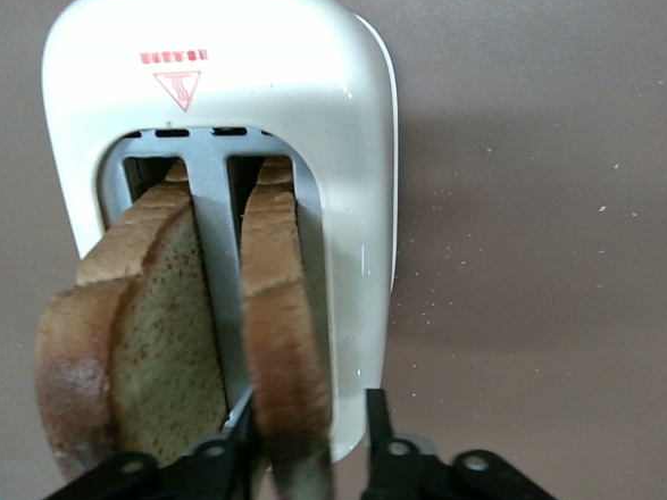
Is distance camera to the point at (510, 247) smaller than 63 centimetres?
Yes.
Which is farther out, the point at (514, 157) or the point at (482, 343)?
point at (482, 343)
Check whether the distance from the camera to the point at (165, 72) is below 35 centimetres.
Yes.
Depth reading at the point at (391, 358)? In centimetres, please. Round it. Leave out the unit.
38
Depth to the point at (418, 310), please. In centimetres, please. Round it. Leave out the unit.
36
